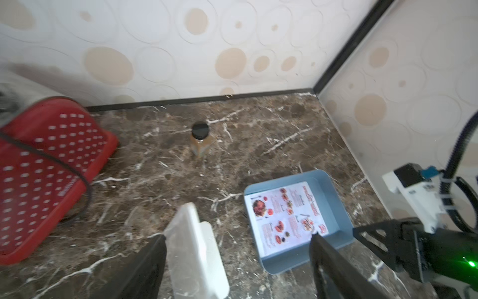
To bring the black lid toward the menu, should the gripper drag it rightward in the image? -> Yes
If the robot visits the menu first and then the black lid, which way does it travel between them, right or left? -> Left
